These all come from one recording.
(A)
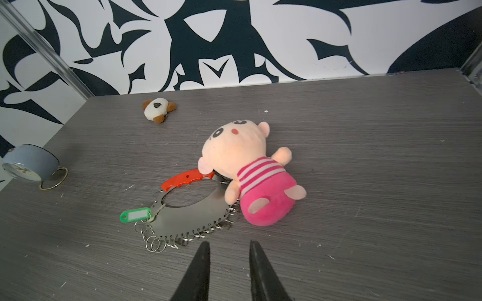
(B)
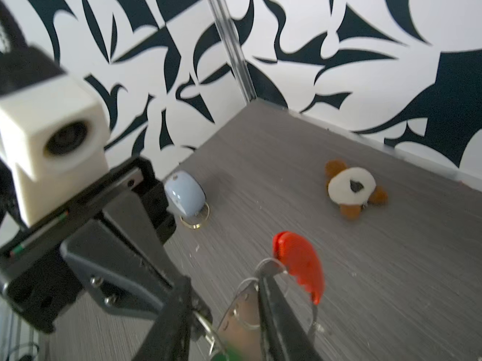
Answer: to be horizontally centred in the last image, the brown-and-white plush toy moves left.
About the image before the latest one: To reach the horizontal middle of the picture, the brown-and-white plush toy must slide right.
